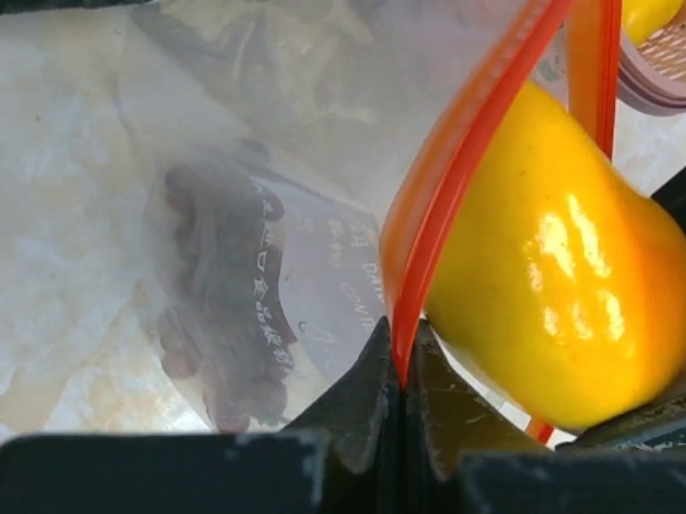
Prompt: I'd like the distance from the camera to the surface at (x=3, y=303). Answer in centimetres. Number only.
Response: 31.0

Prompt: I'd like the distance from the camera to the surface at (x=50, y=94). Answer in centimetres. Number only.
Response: 31.9

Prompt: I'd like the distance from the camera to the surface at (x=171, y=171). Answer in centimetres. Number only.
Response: 34.0

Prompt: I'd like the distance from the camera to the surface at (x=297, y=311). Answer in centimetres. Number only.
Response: 36.1

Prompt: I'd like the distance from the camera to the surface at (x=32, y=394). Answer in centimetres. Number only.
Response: 31.4

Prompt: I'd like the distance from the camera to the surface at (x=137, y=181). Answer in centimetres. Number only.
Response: 33.4

